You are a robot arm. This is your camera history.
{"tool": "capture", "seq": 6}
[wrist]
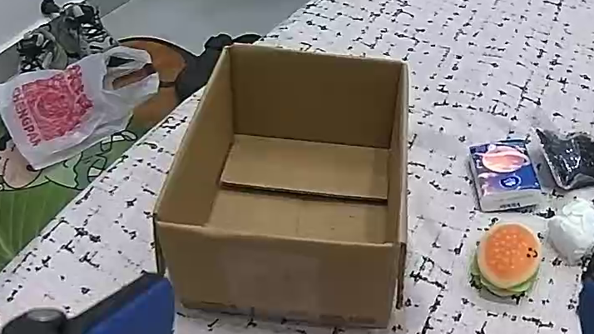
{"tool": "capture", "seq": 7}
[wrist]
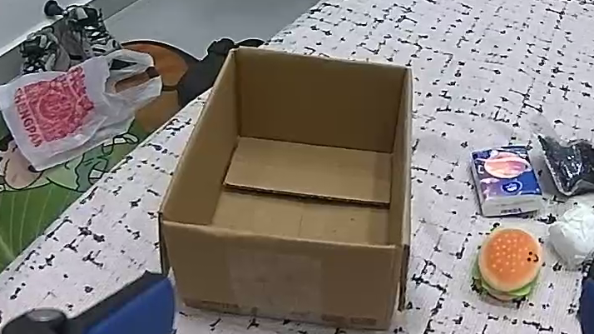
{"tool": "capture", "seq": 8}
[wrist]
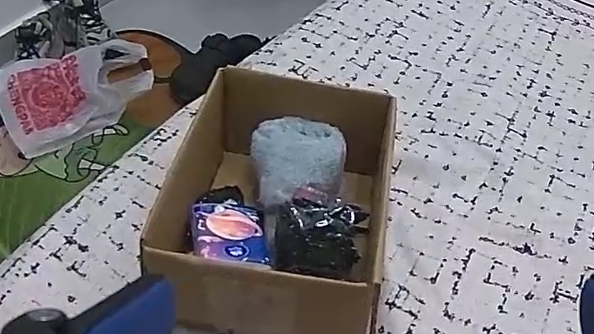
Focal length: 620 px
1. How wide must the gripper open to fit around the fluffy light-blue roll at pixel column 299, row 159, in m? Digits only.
0.075
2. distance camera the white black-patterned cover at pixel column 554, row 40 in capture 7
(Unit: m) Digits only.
0.768
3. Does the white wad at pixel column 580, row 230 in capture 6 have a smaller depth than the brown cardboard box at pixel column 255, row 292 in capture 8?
no
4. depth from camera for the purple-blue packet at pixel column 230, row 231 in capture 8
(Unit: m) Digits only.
0.441
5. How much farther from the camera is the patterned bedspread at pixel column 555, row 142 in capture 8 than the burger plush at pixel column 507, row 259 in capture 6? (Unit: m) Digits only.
0.195
